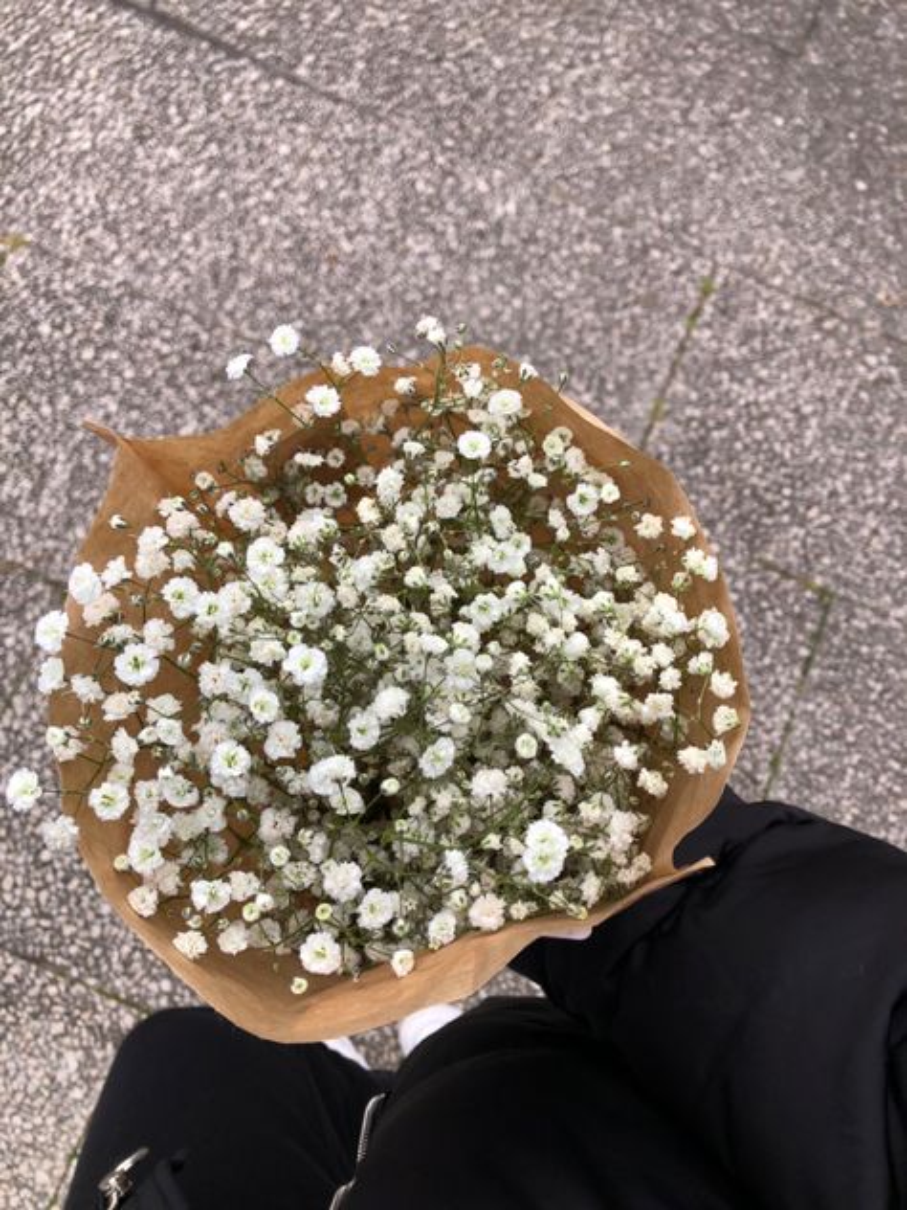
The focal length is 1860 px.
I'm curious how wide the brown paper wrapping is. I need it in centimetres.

29.2

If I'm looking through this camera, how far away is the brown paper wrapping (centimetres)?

75.6

